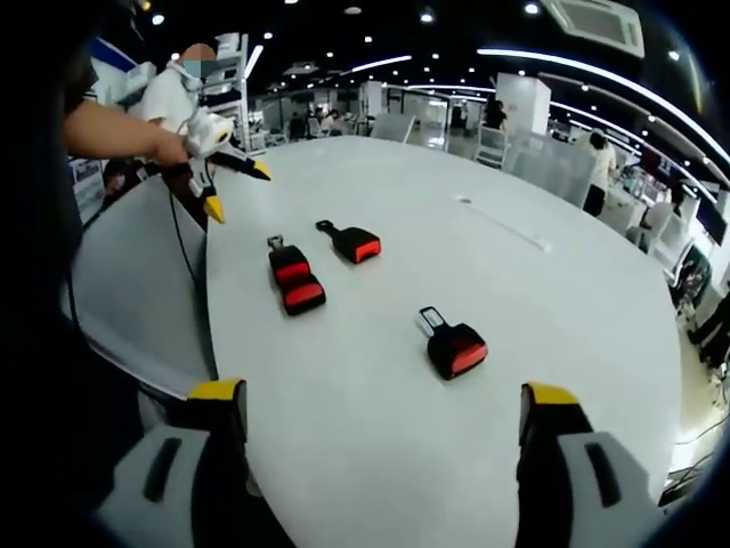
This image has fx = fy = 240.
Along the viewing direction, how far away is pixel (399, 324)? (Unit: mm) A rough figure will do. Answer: 268 millimeters
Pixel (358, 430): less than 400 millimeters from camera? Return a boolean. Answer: True
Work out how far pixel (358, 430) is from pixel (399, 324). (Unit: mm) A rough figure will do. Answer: 127 millimeters
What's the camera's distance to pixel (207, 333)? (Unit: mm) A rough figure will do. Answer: 265 millimeters
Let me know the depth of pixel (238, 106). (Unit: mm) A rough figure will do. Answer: 1717 millimeters
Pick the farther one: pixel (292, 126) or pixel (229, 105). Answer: Pixel (292, 126)
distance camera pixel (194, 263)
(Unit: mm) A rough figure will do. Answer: 364 millimeters
